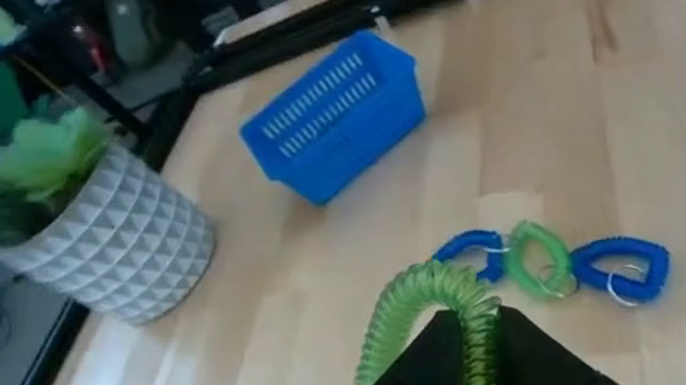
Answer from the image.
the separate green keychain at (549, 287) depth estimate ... 301 mm.
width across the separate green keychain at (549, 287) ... 37 mm.
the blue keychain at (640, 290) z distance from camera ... 275 mm.
